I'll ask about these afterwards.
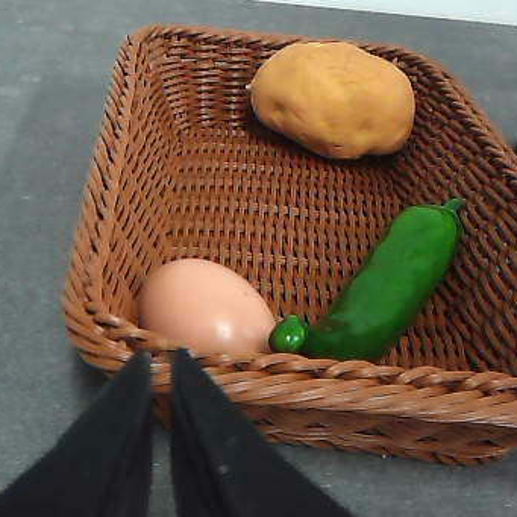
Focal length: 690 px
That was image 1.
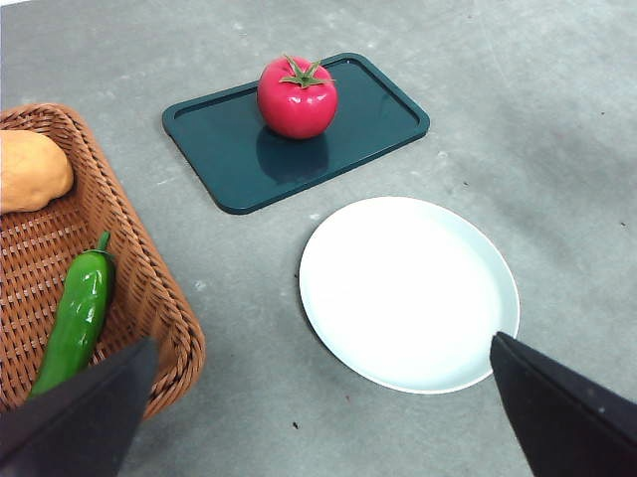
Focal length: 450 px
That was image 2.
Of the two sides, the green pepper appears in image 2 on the left.
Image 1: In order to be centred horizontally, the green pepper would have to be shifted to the left.
